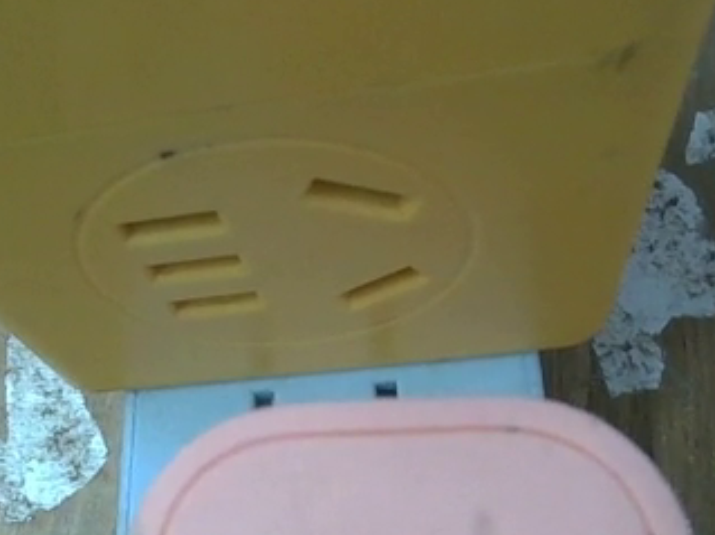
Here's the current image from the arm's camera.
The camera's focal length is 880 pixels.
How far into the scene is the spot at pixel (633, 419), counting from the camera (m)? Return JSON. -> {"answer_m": 0.114}
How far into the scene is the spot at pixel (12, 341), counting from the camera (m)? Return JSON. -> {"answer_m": 0.128}
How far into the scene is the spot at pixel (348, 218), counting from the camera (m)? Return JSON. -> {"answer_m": 0.067}
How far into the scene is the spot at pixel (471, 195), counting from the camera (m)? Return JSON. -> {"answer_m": 0.066}
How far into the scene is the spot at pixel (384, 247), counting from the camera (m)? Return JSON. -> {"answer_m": 0.070}
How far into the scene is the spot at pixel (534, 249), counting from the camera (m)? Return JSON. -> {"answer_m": 0.073}
